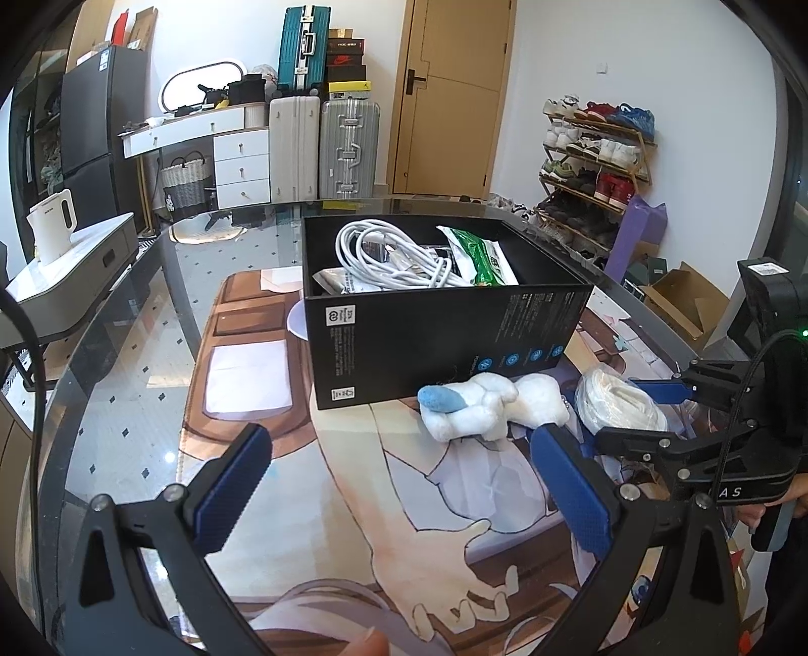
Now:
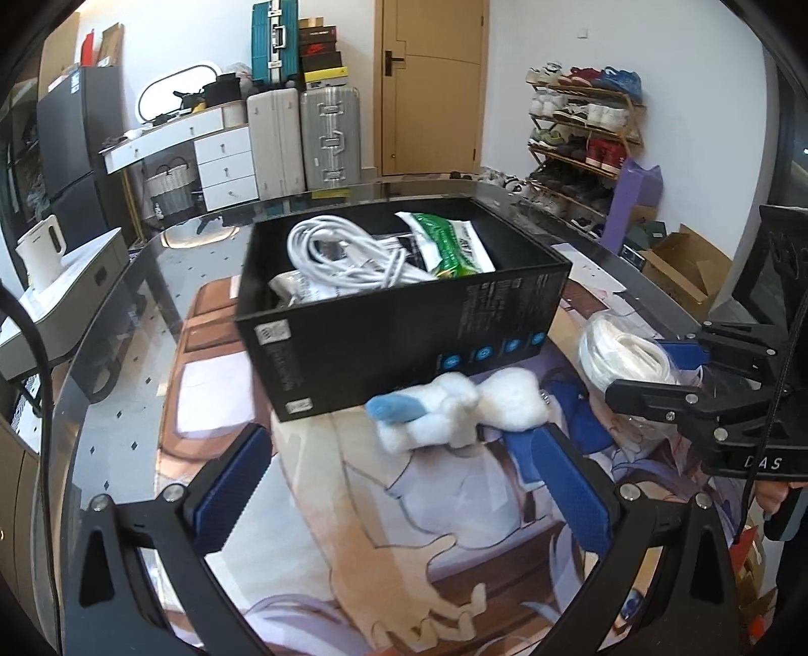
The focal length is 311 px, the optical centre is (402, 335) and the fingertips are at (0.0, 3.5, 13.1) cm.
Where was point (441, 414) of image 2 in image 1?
[483, 406]
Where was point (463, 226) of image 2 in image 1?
[493, 245]
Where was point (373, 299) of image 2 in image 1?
[429, 296]
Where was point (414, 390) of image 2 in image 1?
[454, 386]
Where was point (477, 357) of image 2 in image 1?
[506, 362]
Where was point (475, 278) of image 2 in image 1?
[516, 289]
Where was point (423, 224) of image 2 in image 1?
[460, 239]
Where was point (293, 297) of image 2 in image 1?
[342, 291]
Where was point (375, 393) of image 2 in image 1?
[424, 384]
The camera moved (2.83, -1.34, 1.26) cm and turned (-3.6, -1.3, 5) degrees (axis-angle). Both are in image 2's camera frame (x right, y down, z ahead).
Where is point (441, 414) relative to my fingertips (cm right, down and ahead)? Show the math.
Match in image 1: (483, 406)
Lens distortion: small
Corrected for the turn = (483, 406) rotated by (3.6, 1.3, -5) degrees = (495, 379)
Parallax in x = 495 - 441 = 54 px
Pixels from centre = 495 - 402 = 93 px
Depth = (focal length * move right - pixels from centre * move ahead) / parallax = (311 * 2.83 - 93 * 1.26) / 54 = (880.13 - 117.18) / 54 = 762.95 / 54 = 14.1 cm
Right of the camera = (x - centre x) * depth / focal length = (441 - 402) * 14.1 / 311 = 1.8 cm
Down from the camera = (y - centre y) * depth / focal length = (414 - 335) * 14.1 / 311 = 3.6 cm
Offset = (right, down, depth) - fingertips = (1.8, 3.6, 14.1) - (0.0, 3.5, 13.1) = (1.8, 0.1, 1.0) cm
Would closing now pinch that exact spot? maybe
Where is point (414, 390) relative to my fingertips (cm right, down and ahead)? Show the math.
Match in image 1: (454, 386)
Lens distortion: small
Corrected for the turn = (454, 386) rotated by (3.6, 1.3, -5) degrees = (464, 361)
Parallax in x = 464 - 414 = 50 px
Pixels from centre = 464 - 402 = 62 px
Depth = (focal length * move right - pixels from centre * move ahead) / parallax = (311 * 2.83 - 62 * 1.26) / 50 = (880.13 - 78.12) / 50 = 802.01 / 50 = 16.0 cm
Right of the camera = (x - centre x) * depth / focal length = (414 - 402) * 16.0 / 311 = 0.6 cm
Down from the camera = (y - centre y) * depth / focal length = (390 - 335) * 16.0 / 311 = 2.8 cm
Offset = (right, down, depth) - fingertips = (0.6, 2.8, 16.0) - (0.0, 3.5, 13.1) = (0.6, -0.7, 2.9) cm
Would closing now pinch that exact spot? no
